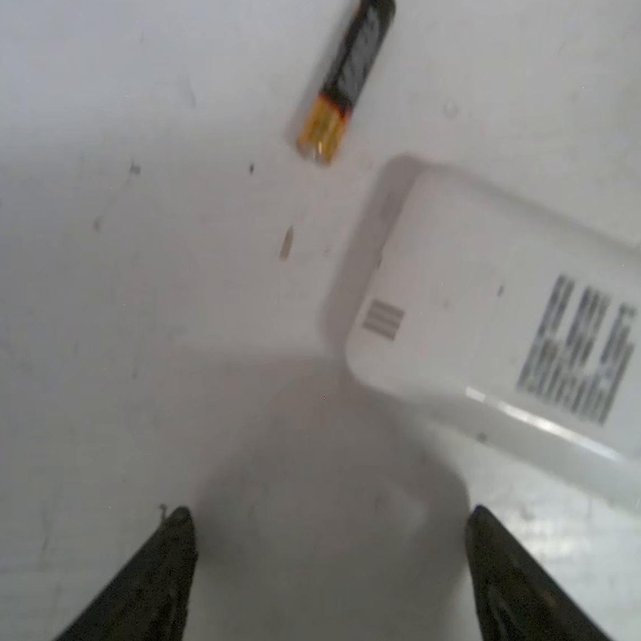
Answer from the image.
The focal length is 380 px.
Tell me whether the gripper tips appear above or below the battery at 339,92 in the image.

In the image, the gripper tips are below the battery at 339,92.

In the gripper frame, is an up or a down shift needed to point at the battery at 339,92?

It's up in the gripper's frame.

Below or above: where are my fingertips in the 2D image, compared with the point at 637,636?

The fingertips appear above the point at 637,636 in the 2D image.

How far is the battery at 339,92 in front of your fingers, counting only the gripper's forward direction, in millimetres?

The battery at 339,92: 47mm.

